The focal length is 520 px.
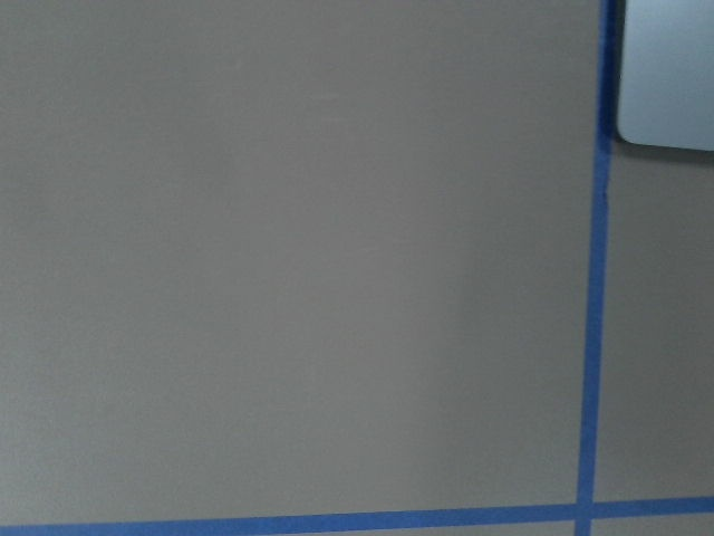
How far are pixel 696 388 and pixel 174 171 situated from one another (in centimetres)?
31.5

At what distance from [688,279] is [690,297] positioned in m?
0.01

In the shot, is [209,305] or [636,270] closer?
[209,305]

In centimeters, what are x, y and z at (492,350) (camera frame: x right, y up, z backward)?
(7.4, -4.4, -28.5)

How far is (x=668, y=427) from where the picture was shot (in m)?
0.30

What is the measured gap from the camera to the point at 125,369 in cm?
26.3

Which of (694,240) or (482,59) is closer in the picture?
(482,59)

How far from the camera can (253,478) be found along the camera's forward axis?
0.902ft

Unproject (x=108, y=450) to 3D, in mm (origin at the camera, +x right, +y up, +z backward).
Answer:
(-127, -93, -265)

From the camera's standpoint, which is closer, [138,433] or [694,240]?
[138,433]

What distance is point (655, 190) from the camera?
28.8 centimetres

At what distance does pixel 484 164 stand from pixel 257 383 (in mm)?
167

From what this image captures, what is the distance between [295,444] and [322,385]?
0.04m

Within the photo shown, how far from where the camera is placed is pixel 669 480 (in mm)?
303

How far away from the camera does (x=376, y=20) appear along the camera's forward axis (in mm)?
263

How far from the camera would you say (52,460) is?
0.26 meters

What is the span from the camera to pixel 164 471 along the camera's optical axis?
269 mm

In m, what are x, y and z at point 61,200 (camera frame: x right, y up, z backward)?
(-0.144, 0.034, -0.253)

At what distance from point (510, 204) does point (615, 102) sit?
8.1 cm

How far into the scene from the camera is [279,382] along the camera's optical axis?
0.27 m

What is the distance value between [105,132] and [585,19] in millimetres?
255
